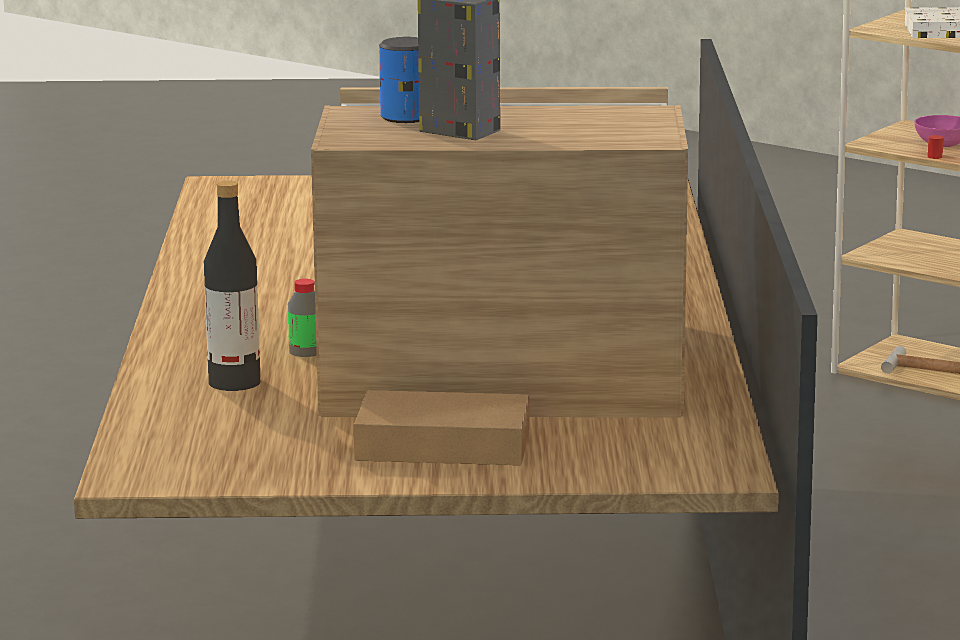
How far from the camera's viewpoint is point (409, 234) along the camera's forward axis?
383.6 centimetres

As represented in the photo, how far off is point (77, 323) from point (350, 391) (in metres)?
2.48

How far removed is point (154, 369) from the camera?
4.12m

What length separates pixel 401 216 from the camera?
3.83m

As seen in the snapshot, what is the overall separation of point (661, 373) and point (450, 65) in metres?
0.52

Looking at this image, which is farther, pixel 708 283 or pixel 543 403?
pixel 708 283

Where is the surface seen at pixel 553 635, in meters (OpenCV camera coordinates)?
(0.124, 0.532, 4.692)

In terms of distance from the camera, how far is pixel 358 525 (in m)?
5.15

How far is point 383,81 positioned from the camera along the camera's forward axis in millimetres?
3932

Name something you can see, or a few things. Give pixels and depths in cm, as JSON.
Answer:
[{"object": "can", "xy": [399, 79], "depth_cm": 391.5}]

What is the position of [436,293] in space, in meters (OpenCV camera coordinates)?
(-0.060, -0.037, 3.862)

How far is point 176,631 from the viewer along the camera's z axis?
185.78 inches

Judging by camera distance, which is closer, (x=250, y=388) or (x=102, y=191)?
(x=250, y=388)

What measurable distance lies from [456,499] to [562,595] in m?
1.24

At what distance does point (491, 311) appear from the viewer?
12.692ft

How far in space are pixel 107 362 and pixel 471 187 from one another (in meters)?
2.37

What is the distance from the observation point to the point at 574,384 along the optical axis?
3.90 m

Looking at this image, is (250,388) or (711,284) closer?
(250,388)
